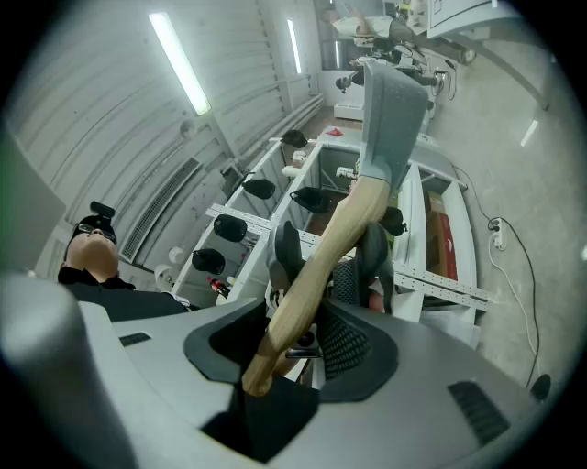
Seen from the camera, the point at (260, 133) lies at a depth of 2.37 meters.
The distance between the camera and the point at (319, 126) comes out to 2.94 meters.
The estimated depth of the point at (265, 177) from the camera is 1.36 meters.
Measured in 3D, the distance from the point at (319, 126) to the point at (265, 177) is 2.78 meters.
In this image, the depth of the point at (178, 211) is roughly 1.31 meters.
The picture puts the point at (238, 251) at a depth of 1.25 meters.
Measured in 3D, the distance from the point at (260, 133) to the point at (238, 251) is 2.43 meters.
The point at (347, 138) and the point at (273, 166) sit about 0.84 meters from each other.
